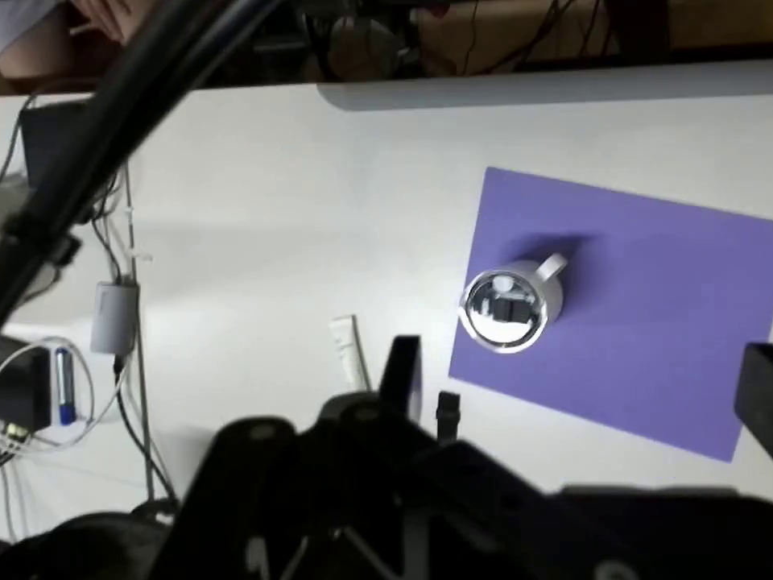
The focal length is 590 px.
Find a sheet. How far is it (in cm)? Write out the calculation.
Pixel: (663, 298)
Opposite edges: (598, 422), (642, 195)
Apparent size = √((642 - 598)² + (422 - 195)²) = 231 px
Actual size ≈ 25.7 cm
Depth = focal length · actual size / apparent size = 590 · 25.7 / 231 = 65.6 cm
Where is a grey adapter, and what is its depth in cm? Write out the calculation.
Pixel: (113, 317)
Opposite edges: (111, 353), (119, 284)
Apparent size = √((119 - 111)² + (353 - 284)²) = 69 px
Actual size ≈ 10.2 cm
Depth = focal length · actual size / apparent size = 590 · 10.2 / 69 = 87.2 cm
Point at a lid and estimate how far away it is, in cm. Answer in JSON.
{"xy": [506, 323], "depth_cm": 58.6}
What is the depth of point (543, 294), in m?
0.572
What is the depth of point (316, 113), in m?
0.725
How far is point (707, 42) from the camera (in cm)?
123.1
